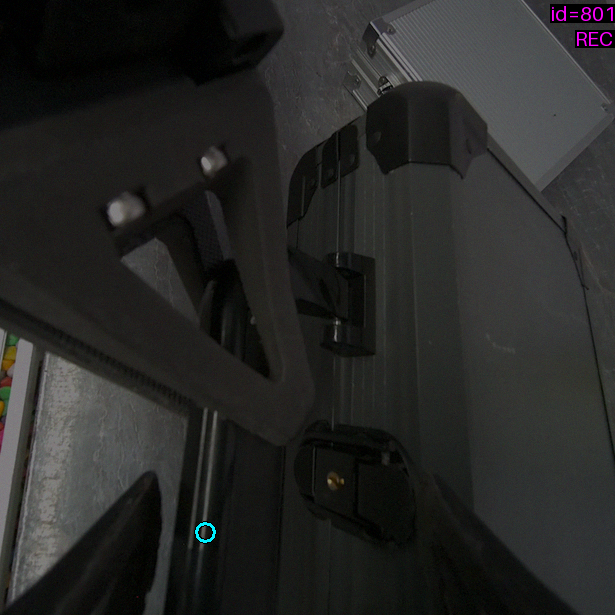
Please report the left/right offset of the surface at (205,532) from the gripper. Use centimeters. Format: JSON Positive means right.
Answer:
{"right_cm": -2.1}
